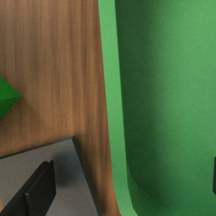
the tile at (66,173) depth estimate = 109mm
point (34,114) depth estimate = 113mm
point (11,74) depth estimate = 110mm
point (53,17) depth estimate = 104mm
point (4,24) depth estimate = 107mm
